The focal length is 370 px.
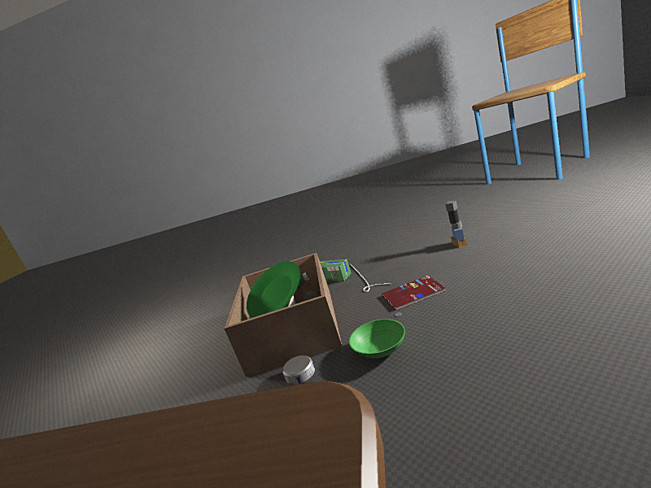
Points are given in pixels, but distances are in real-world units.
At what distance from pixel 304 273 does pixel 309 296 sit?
9.6 cm

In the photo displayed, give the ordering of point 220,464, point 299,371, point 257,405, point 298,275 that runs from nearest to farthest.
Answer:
point 220,464 → point 257,405 → point 299,371 → point 298,275

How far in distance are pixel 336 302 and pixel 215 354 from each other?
0.46 metres

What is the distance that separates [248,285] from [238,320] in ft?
0.91

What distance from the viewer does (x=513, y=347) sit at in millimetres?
874

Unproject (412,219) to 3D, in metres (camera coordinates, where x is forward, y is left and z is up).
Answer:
(2.003, -0.475, 0.135)

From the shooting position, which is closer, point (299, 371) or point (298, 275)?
point (299, 371)

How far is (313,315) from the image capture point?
1.05 meters

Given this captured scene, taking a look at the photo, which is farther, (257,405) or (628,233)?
(628,233)

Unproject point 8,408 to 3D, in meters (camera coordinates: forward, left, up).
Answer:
(1.360, 1.167, -0.607)

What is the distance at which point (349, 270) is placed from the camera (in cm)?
155.8

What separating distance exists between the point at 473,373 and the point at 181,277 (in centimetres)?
192.3

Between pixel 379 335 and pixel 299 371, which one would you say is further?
pixel 379 335

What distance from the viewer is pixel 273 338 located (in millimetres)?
1064

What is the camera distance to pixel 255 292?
1.27m

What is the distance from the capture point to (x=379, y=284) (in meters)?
1.38

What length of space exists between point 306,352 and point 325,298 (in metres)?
0.18

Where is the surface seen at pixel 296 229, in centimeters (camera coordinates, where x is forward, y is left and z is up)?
(255.8, 20.0, 9.9)

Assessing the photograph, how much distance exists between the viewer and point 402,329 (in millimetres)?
1010

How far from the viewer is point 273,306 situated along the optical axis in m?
1.18

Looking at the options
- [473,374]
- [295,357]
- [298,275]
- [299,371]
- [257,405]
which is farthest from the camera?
[298,275]

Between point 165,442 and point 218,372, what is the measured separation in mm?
994

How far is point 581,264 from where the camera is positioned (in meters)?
1.11
